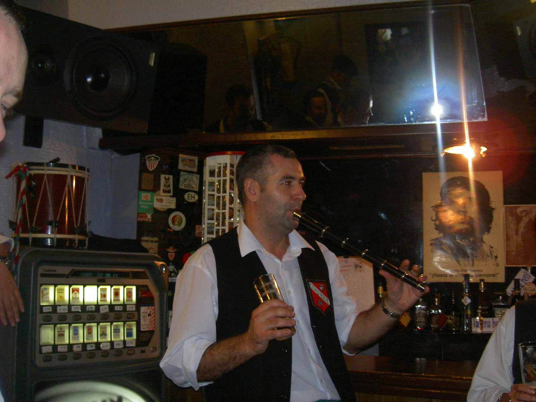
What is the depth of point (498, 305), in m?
3.303
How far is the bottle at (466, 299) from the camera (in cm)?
336.1
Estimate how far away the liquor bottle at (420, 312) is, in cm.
341.5
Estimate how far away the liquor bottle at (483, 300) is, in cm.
336.9
